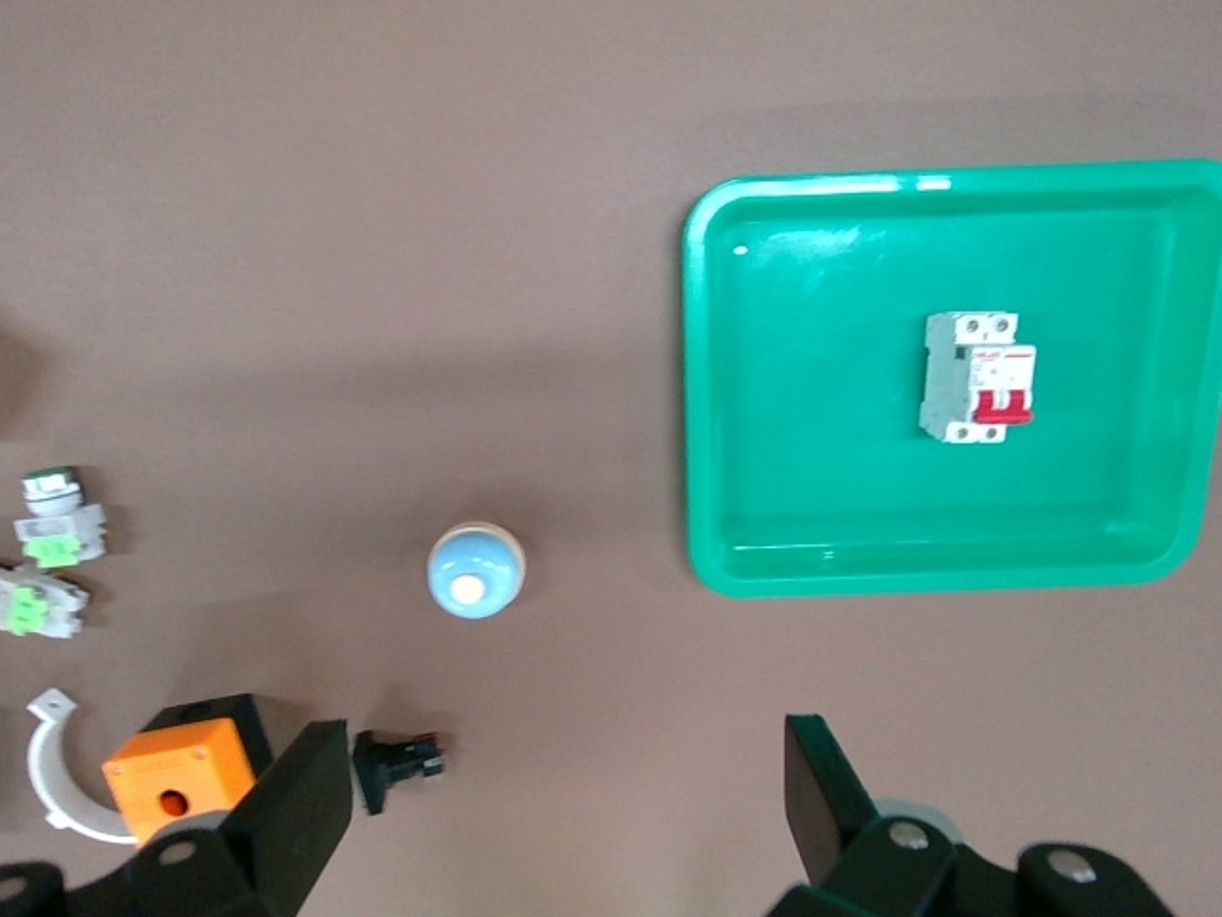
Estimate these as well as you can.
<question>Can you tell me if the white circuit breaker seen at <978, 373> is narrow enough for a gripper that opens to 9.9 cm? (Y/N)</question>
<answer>Y</answer>
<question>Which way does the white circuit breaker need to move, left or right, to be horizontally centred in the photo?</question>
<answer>left</answer>
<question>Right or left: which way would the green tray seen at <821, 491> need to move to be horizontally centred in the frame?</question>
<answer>left</answer>
